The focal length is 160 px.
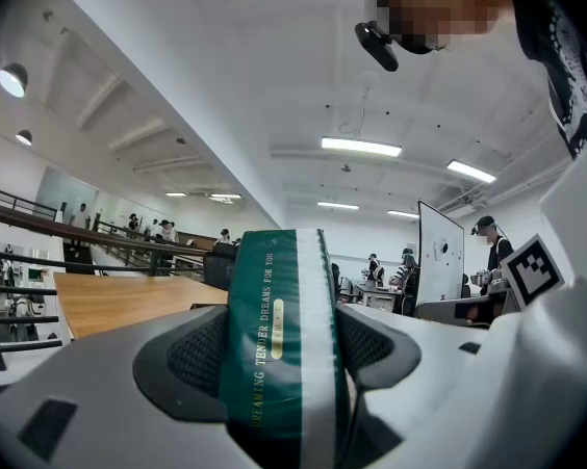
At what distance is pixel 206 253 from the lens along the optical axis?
64.88 inches

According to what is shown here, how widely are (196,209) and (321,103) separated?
6.036 meters

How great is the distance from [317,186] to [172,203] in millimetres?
6152

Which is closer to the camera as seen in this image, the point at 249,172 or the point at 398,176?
the point at 249,172

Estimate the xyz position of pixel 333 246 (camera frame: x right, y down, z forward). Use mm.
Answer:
(1521, 475, 5898)

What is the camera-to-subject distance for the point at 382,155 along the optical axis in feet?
10.342

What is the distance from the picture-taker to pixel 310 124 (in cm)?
274.2

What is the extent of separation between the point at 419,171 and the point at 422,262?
3.324 m

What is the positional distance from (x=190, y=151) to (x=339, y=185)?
15.224 ft

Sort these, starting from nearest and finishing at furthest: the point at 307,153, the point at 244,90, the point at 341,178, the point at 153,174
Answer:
the point at 244,90 < the point at 307,153 < the point at 341,178 < the point at 153,174

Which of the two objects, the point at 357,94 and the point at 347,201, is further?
the point at 347,201

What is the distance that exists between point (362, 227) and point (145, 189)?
8798 millimetres

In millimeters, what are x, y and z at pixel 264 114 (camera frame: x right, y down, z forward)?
(-523, -2348, 2587)

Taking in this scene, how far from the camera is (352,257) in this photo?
5.737m

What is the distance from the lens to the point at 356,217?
5.977 m

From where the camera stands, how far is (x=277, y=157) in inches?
142.75

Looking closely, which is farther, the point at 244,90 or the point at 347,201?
the point at 347,201

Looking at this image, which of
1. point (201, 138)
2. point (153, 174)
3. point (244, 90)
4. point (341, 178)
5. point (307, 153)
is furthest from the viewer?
point (153, 174)

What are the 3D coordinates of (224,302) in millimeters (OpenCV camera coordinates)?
(-436, 437, 903)

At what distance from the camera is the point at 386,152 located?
2.082 m

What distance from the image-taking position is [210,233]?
5.770 meters

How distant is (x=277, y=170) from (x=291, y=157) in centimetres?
85.0

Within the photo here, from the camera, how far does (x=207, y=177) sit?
5.050m
